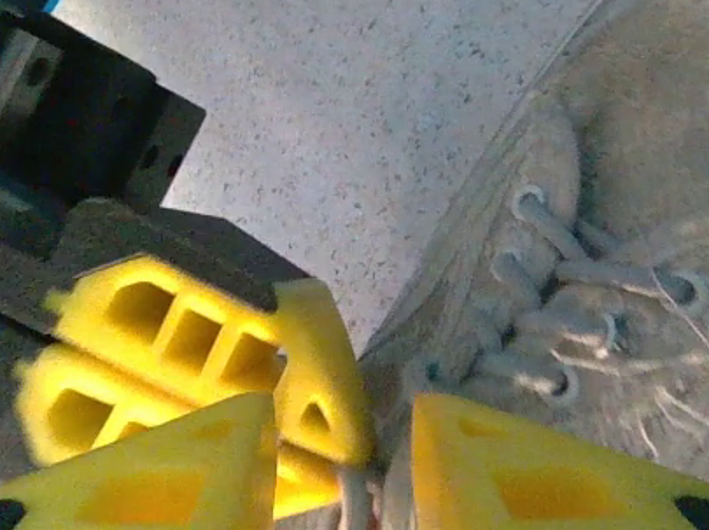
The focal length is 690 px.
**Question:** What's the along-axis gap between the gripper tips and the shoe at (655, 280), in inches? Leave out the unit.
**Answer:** 1.6

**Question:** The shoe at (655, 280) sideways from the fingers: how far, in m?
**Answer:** 0.061 to the right

